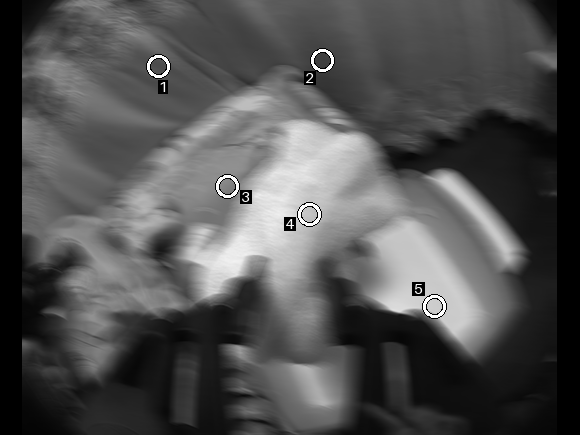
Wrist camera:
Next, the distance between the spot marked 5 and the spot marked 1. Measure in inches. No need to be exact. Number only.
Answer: 35
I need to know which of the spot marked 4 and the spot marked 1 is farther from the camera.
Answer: spot marked 1
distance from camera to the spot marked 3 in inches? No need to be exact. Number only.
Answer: 16
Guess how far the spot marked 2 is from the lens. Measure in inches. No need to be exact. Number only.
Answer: 21
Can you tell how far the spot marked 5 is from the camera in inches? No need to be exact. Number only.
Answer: 9
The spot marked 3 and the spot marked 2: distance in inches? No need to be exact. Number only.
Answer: 20
